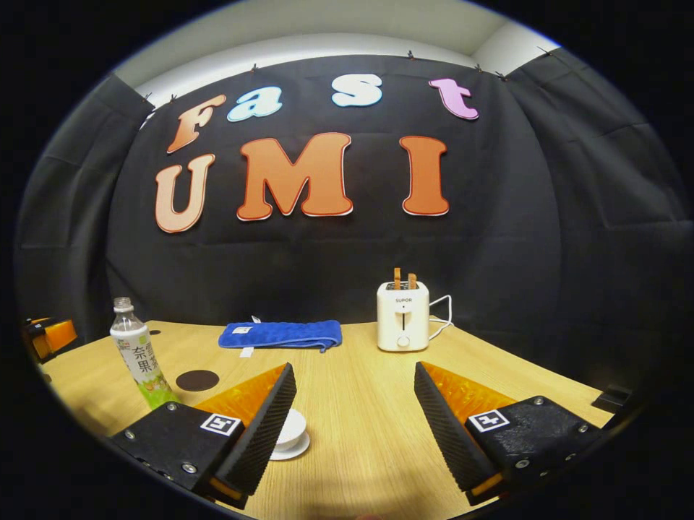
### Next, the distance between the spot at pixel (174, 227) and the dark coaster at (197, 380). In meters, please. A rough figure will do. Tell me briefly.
roughly 0.64 metres

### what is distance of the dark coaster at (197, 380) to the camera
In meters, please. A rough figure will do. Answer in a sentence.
The camera is 0.33 metres from the dark coaster at (197, 380).

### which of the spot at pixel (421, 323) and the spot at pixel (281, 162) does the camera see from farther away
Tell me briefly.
Farther: the spot at pixel (281, 162)

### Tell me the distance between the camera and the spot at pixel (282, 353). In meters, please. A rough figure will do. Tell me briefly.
0.53 metres from the camera.

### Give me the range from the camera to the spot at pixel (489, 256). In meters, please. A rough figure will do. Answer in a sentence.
It's about 0.78 metres away.

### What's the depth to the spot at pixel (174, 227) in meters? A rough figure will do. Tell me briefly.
Estimated at 0.68 metres.

